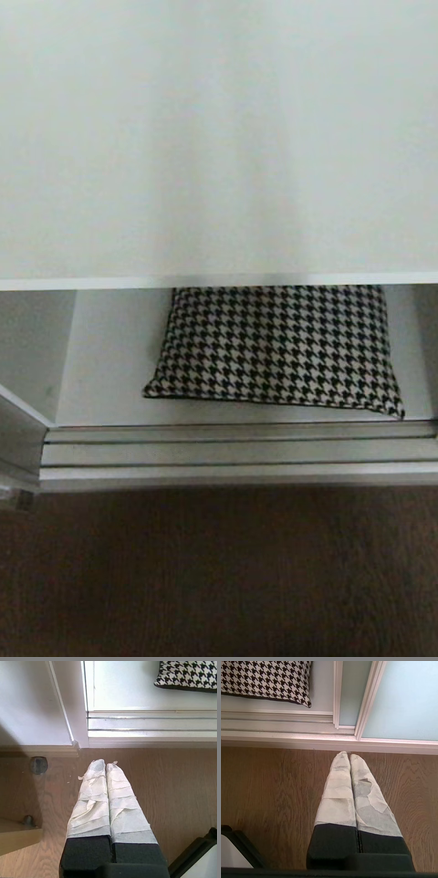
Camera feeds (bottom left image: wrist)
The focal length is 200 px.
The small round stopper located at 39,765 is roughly 5.9 centimetres across.
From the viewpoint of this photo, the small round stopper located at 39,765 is 68.2 centimetres away.
